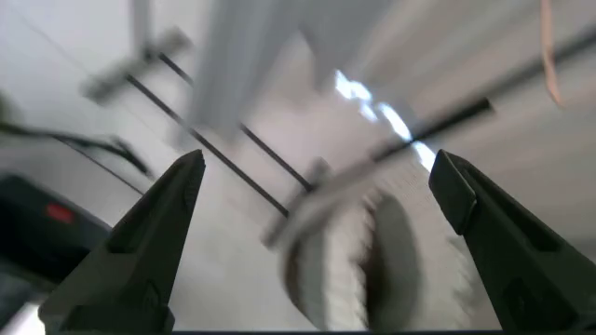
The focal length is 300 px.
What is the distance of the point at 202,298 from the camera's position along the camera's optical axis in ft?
2.90

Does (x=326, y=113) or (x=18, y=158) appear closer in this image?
(x=18, y=158)

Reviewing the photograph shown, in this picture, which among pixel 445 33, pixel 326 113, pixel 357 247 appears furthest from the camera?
pixel 326 113

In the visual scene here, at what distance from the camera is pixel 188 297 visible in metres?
0.87

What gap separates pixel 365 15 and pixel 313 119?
0.72 m

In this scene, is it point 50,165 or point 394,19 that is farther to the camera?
point 394,19

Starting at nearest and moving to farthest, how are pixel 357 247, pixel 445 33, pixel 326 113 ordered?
pixel 357 247, pixel 445 33, pixel 326 113

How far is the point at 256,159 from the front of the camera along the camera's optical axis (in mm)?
1099

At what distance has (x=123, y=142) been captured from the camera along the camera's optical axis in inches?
36.54

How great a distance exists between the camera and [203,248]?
931 mm

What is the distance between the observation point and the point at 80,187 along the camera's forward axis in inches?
33.17

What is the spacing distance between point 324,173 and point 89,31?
3.179 feet

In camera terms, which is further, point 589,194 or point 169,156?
point 589,194

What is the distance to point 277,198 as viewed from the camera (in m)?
1.08

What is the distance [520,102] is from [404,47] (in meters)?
0.47

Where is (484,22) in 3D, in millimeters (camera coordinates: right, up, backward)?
(615, 470, -974)

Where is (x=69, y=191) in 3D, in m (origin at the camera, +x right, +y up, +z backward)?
(-0.637, -0.071, -0.828)

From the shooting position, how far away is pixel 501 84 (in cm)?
107.8

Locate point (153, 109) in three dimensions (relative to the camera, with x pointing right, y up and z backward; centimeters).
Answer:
(-48.3, 19.1, -100.3)

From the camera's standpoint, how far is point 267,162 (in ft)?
3.66

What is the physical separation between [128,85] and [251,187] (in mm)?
535

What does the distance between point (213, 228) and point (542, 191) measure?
1.37 metres

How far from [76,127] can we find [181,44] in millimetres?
484
